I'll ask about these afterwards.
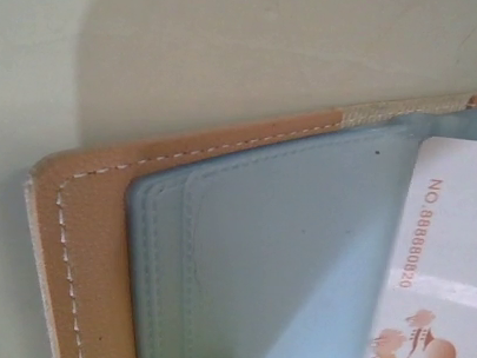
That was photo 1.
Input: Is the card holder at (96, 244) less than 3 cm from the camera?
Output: No.
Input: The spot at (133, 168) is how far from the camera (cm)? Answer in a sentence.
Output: The camera's distance to the spot at (133, 168) comes out to 6.9 cm.
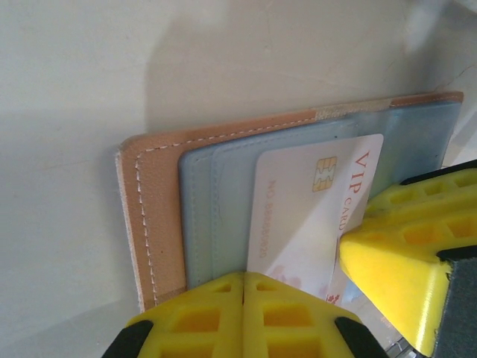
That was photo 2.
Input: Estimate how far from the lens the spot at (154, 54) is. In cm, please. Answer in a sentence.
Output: The depth of the spot at (154, 54) is 6.1 cm.
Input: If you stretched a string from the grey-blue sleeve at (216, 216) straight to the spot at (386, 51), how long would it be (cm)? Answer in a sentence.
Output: The grey-blue sleeve at (216, 216) and the spot at (386, 51) sit about 8.4 cm from each other.
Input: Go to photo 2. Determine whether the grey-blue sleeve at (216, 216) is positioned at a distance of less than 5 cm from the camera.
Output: No.
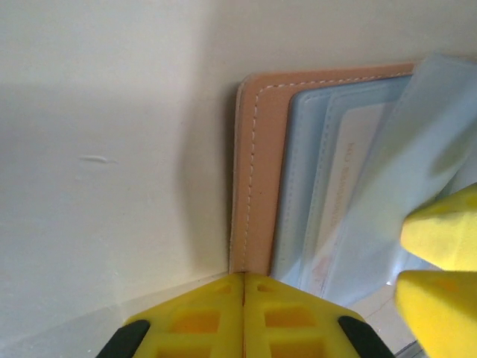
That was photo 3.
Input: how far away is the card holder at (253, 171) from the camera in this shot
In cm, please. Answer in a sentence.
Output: The distance between the lens and the card holder at (253, 171) is 7.3 cm.
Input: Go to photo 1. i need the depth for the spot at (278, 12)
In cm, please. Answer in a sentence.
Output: The image puts the spot at (278, 12) at a depth of 7.9 cm.
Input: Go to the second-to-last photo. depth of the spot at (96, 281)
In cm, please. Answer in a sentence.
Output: In camera coordinates, the spot at (96, 281) has a depth of 7.3 cm.
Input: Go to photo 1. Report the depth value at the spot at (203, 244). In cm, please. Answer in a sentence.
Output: The z-distance from the camera to the spot at (203, 244) is 7.8 cm.
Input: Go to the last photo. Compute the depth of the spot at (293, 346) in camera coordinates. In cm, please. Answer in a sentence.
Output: The image puts the spot at (293, 346) at a depth of 5.8 cm.
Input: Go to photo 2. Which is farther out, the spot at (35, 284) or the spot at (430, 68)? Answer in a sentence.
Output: Of the pair the spot at (35, 284) and the spot at (430, 68), the one farther out is the spot at (430, 68).
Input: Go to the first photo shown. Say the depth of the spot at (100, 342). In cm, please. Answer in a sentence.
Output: The spot at (100, 342) is at a depth of 7.4 cm.
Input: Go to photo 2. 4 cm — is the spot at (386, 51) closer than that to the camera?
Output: No.
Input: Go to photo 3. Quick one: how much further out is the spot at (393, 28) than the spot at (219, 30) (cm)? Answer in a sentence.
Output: The range offset of the spot at (393, 28) beyond the spot at (219, 30) is 2.4 cm.
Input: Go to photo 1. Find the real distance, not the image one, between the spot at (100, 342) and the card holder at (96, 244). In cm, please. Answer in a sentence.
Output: The distance from the spot at (100, 342) to the card holder at (96, 244) is 1.8 cm.
